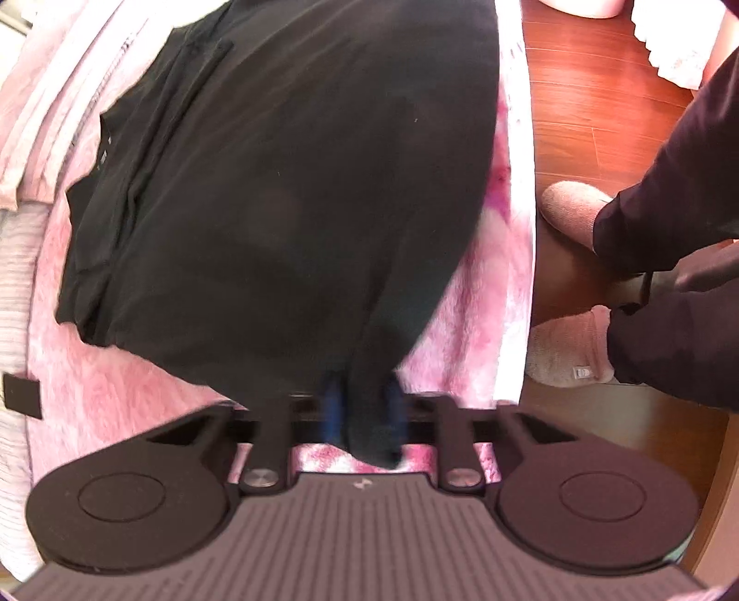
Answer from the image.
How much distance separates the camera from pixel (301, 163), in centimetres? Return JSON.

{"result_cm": 22.1}

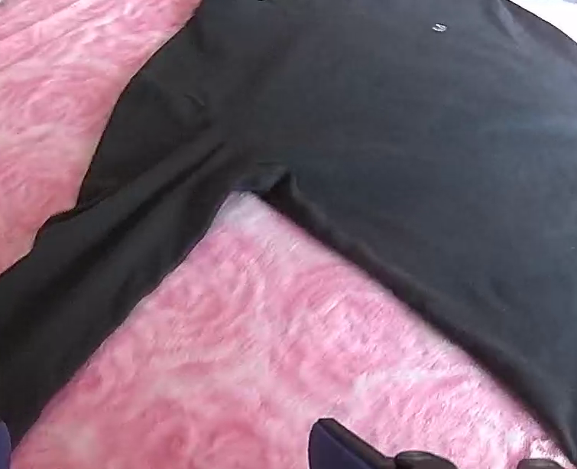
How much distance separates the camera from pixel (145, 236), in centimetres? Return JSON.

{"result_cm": 43.0}

